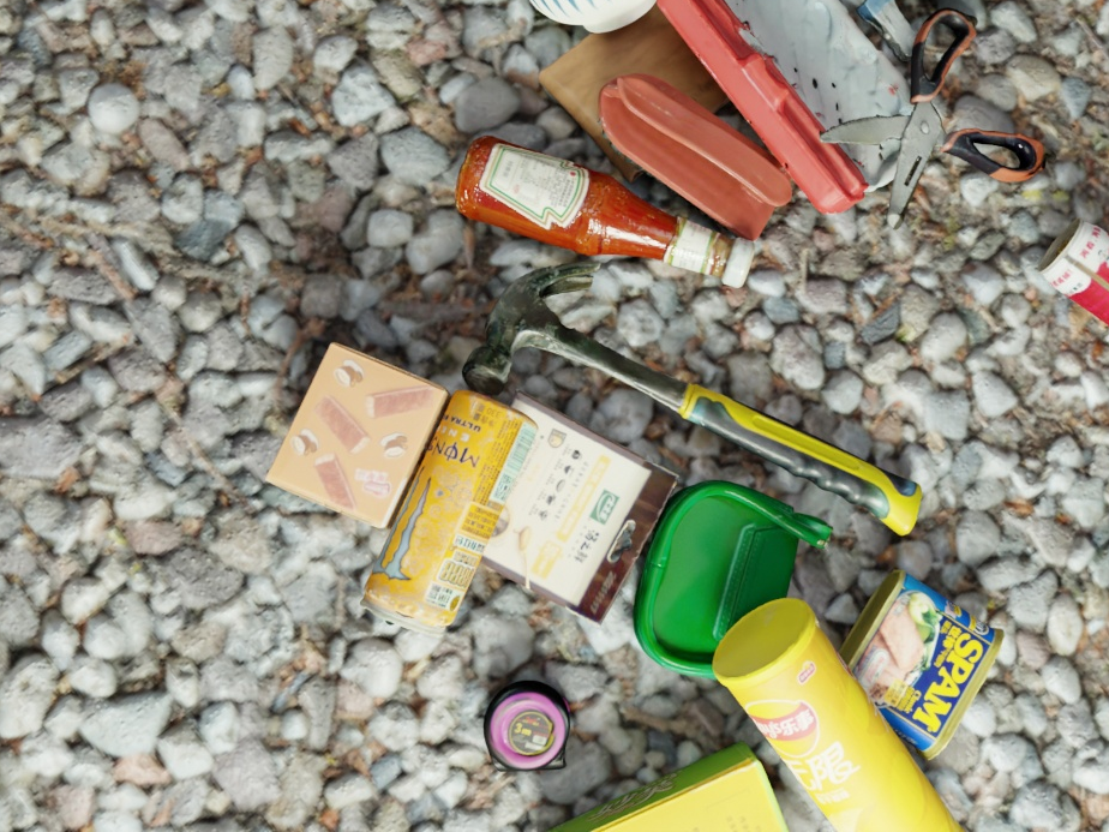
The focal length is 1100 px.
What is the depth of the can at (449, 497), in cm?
68.5
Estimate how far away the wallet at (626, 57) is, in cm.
80.2
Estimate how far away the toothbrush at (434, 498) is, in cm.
74.9
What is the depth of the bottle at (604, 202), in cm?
76.3
